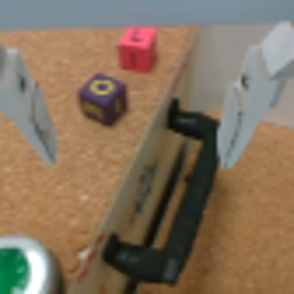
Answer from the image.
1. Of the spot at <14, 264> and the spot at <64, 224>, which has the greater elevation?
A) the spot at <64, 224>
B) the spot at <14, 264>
B)
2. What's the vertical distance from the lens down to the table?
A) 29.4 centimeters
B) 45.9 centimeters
A)
